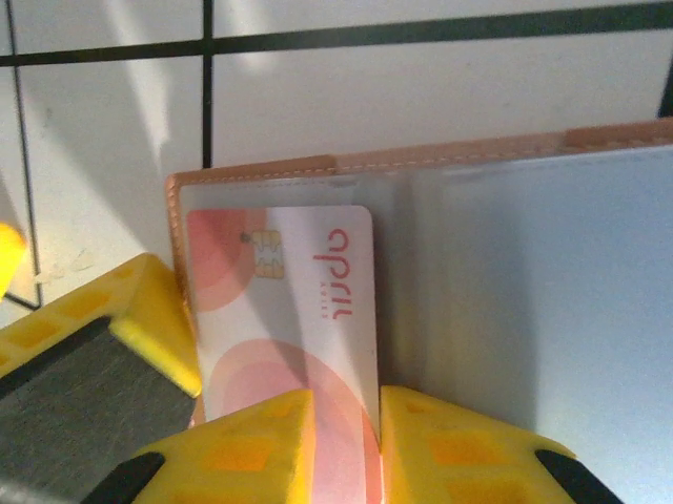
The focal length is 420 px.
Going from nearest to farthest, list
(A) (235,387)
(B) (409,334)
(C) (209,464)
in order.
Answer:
(C) (209,464), (B) (409,334), (A) (235,387)

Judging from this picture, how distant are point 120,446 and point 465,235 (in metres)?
0.086

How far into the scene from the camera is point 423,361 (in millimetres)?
88

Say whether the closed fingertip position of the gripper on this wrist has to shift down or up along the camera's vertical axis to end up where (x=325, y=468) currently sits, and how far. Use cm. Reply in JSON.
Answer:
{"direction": "down", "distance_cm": 1.7}

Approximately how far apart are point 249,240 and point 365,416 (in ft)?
0.159

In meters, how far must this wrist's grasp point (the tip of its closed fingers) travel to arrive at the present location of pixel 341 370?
0.009

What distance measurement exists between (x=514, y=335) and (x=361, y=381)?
34 millimetres

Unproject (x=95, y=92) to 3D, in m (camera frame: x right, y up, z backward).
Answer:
(-0.078, 0.053, -0.133)

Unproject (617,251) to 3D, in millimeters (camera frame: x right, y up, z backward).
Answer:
(47, 1, -68)

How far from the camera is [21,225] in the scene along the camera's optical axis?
0.173 metres

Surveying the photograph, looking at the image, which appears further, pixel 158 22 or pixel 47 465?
pixel 158 22

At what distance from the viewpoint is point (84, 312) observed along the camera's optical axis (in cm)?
9.5

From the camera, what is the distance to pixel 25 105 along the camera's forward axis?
15.5 centimetres

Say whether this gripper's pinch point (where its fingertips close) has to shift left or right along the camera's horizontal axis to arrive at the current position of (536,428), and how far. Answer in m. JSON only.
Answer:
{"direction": "right", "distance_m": 0.037}

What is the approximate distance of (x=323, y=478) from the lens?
10.1 centimetres

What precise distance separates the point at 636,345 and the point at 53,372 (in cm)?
10.5

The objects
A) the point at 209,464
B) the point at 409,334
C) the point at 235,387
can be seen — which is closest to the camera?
the point at 209,464

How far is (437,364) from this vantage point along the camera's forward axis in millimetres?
86

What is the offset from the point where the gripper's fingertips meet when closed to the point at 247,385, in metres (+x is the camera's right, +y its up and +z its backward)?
(-0.025, 0.001, -0.015)

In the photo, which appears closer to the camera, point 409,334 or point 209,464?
point 209,464

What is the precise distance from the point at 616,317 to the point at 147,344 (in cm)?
9.5

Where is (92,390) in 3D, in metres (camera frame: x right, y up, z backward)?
(-0.050, -0.027, -0.084)

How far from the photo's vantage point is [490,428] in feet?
0.227

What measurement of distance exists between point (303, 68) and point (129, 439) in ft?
0.303

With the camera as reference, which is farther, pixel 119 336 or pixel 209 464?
pixel 119 336

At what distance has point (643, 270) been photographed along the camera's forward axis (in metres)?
0.067

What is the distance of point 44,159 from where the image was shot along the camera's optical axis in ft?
0.508
